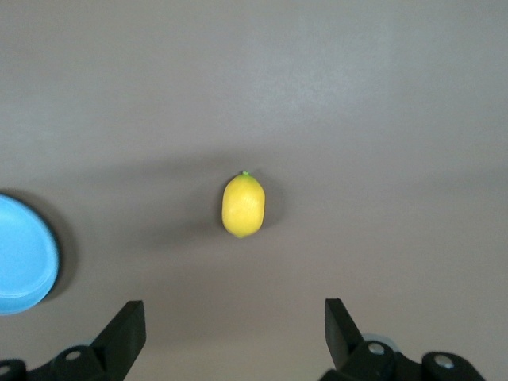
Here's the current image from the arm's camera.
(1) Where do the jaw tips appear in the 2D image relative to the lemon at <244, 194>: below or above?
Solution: below
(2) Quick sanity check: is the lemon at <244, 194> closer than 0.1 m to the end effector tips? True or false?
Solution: false
